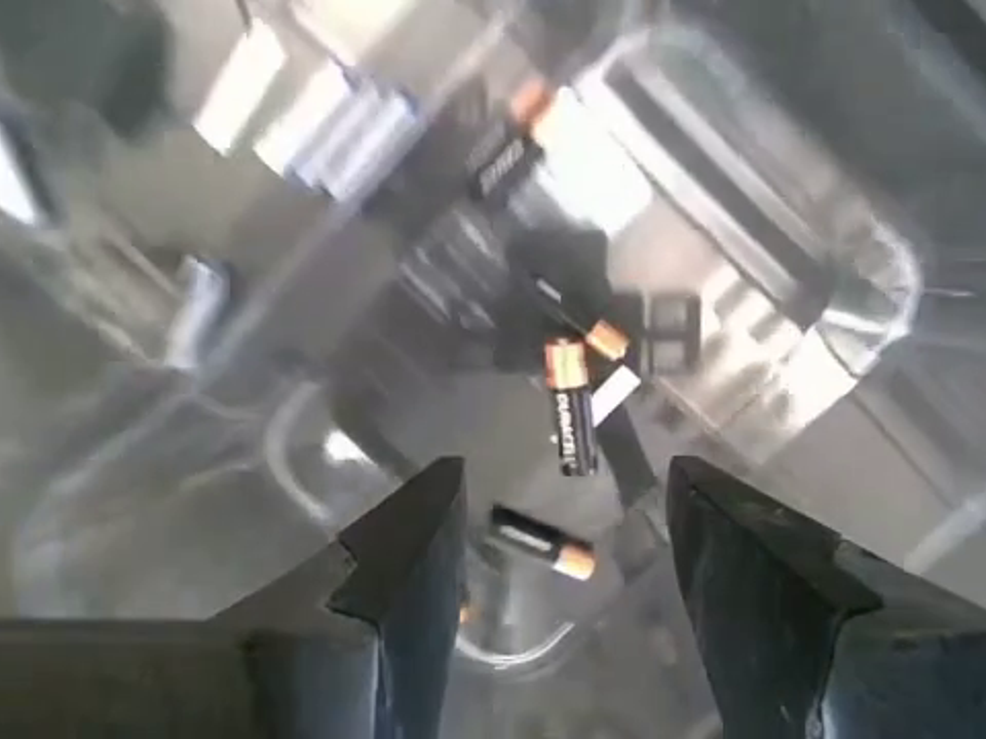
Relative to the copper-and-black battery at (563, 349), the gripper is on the left.
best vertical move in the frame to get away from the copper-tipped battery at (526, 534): up
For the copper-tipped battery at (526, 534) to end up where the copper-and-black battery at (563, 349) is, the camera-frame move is 1.3 centimetres right, 7.2 centimetres up and 1.5 centimetres back.
